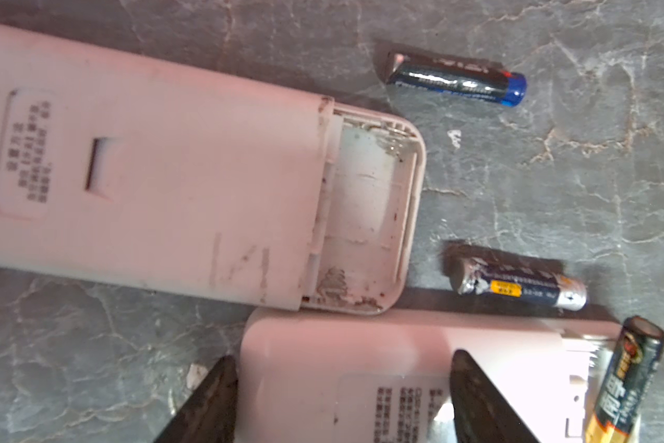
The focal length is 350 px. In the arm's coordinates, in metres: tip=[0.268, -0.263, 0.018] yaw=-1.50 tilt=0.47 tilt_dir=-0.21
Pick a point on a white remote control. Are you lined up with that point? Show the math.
White remote control: pixel (362, 366)
Going straight down, the gripper lands at: (341, 376)
Gap right in the picture ≈ 0.005 m
Gap up in the picture ≈ 0.003 m
Picture right, in the arm's axes = (cos(yaw), sin(yaw)) = (cos(-1.50), sin(-1.50)) = (0.071, -0.997)
Picture up, in the arm's axes = (-sin(yaw), cos(yaw)) = (0.997, 0.071)
Move = gap right * picture right + gap up * picture up = 0.005 * (0.071, -0.997) + 0.003 * (0.997, 0.071) = (0.003, -0.005) m
New position = tip + move = (0.268, -0.263) + (0.003, -0.005) = (0.271, -0.268) m
Length of the move = sqrt(0.003^2 + (-0.005)^2) = 0.006 m
Lined up (within 0.02 m)? 0.006 < 0.02, so yes
